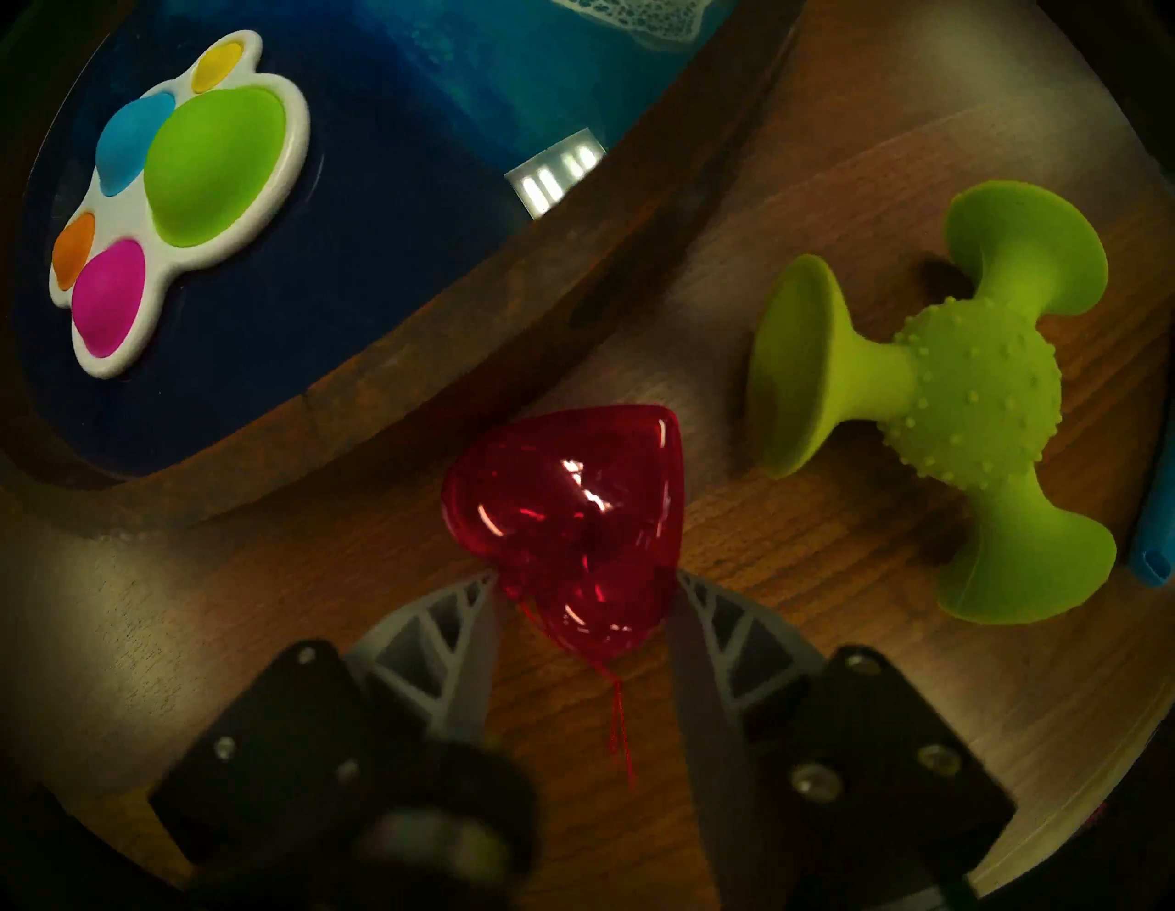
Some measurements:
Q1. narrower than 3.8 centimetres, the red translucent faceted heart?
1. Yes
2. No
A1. 2

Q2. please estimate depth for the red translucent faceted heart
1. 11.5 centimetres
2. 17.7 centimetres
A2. 1

